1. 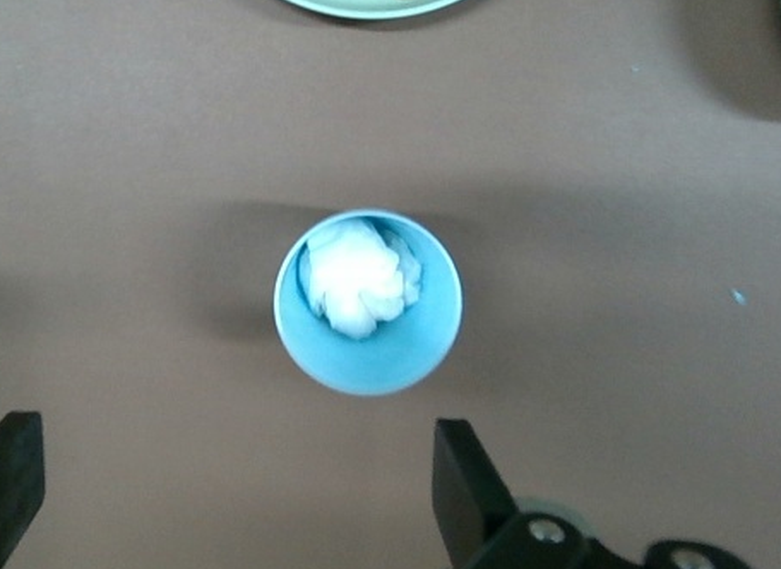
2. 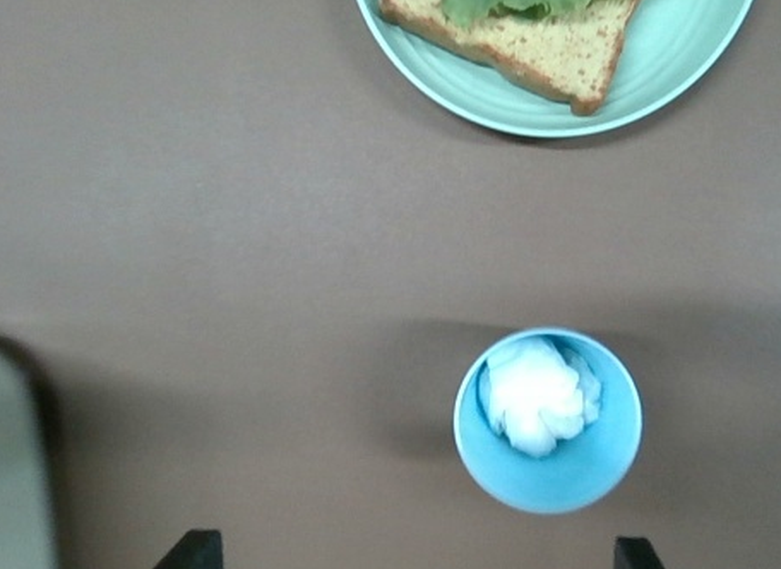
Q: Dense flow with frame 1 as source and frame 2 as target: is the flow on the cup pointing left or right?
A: right
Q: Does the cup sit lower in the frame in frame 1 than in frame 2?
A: no
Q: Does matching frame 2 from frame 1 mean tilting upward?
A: yes
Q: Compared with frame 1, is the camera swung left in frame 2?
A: yes
